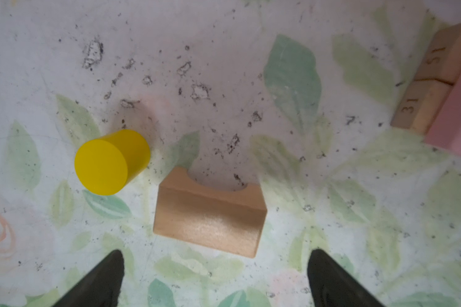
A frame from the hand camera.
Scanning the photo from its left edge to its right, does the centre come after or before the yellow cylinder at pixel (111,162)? After.
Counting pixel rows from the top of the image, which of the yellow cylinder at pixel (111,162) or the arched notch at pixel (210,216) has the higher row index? The arched notch.
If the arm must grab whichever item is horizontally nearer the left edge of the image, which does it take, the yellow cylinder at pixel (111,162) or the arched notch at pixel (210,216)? The yellow cylinder.
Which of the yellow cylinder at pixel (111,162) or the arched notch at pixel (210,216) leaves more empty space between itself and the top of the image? The arched notch.
